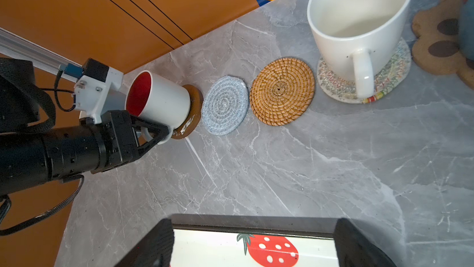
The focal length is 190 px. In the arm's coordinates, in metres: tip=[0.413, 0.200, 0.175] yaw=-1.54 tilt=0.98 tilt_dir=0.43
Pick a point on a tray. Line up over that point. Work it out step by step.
Tray: pixel (214, 261)
Spot straight below the gripper: (323, 214)
Error right in the picture ≈ -0.154 m
Error up in the picture ≈ -0.057 m
Picture right, in the arm's axes = (cos(yaw), sin(yaw)) = (cos(-1.54), sin(-1.54)) = (0.031, -1.000)
Picture up, in the arm's axes = (-sin(yaw), cos(yaw)) = (1.000, 0.031)
Move = error right × picture right + error up × picture up = -0.154 × (0.031, -1.000) + (-0.057) × (1.000, 0.031) = (-0.062, 0.152) m
New position = tip + move = (0.413, 0.200) + (-0.062, 0.152) = (0.351, 0.352) m
Distance to move = √((-0.062)² + 0.152²) = 0.164 m
Lined up before the move (within 0.02 m)? 0.164 ≥ 0.02, so no
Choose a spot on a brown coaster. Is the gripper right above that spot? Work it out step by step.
Brown coaster: pixel (195, 107)
Spot straight below the gripper: (323, 214)
Error right in the picture ≈ -0.215 m
Error up in the picture ≈ 0.175 m
Picture right, in the arm's axes = (cos(yaw), sin(yaw)) = (cos(-1.54), sin(-1.54)) = (0.031, -1.000)
Picture up, in the arm's axes = (-sin(yaw), cos(yaw)) = (1.000, 0.031)
Move = error right × picture right + error up × picture up = -0.215 × (0.031, -1.000) + 0.175 × (1.000, 0.031) = (0.168, 0.220) m
New position = tip + move = (0.413, 0.200) + (0.168, 0.220) = (0.581, 0.420) m
Distance to move = √(0.168² + 0.220²) = 0.277 m
Lined up (within 0.02 m)? 0.277 ≥ 0.02, so no
